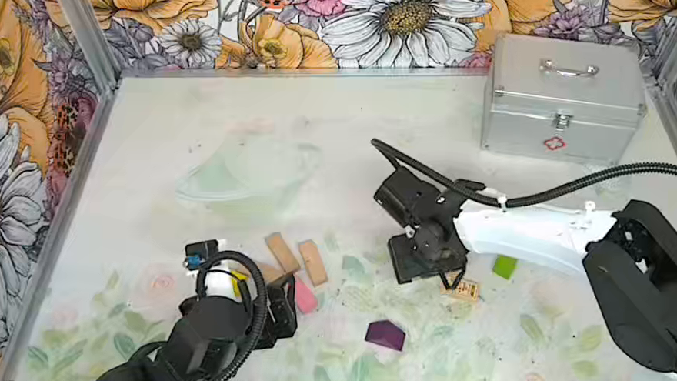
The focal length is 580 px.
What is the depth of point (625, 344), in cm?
53.6
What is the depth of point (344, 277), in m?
0.942
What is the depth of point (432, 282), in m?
0.938
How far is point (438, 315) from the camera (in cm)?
90.7
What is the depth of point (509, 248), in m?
0.633
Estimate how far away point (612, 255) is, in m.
0.505
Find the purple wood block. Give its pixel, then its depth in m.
(387, 333), 0.883 m
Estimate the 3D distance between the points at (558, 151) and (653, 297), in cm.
62.2
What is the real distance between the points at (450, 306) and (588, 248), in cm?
42.6
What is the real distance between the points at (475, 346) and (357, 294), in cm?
19.6
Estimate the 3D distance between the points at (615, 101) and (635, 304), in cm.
55.6
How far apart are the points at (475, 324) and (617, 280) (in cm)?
44.0
